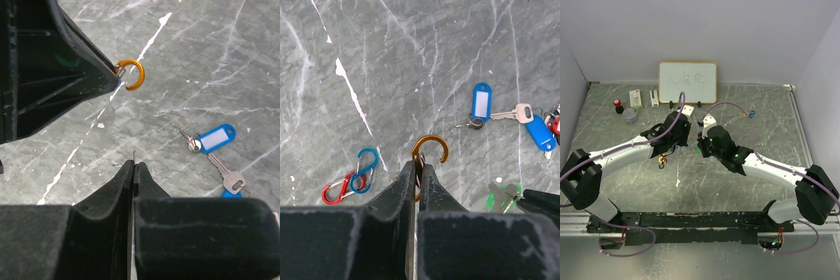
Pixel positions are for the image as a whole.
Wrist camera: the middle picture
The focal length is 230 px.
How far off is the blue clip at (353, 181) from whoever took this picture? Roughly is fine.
It's 264 millimetres away.
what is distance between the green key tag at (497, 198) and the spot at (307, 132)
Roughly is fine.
Around 234 millimetres, point to point.
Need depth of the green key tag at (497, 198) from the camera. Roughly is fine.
267 millimetres, roughly.
